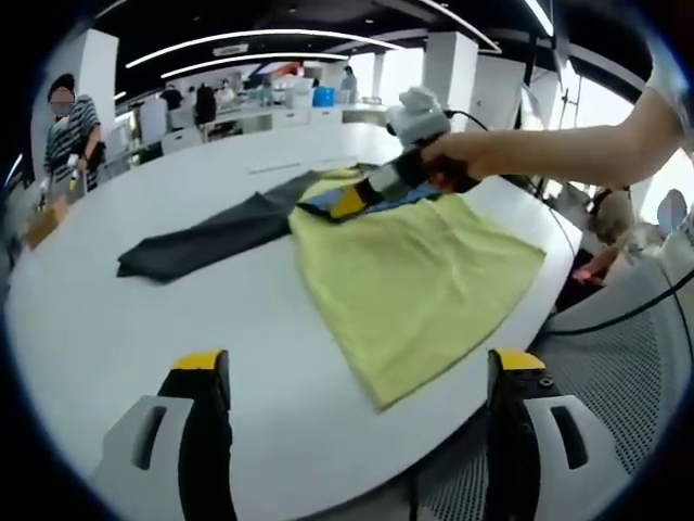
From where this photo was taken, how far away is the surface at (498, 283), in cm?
25.3 centimetres

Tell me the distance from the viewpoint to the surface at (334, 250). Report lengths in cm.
28.1 centimetres

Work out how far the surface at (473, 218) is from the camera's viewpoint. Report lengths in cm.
37.8 centimetres

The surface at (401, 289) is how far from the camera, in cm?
24.0 centimetres

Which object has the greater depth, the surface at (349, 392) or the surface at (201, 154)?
the surface at (201, 154)

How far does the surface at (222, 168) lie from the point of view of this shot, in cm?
50.8 centimetres

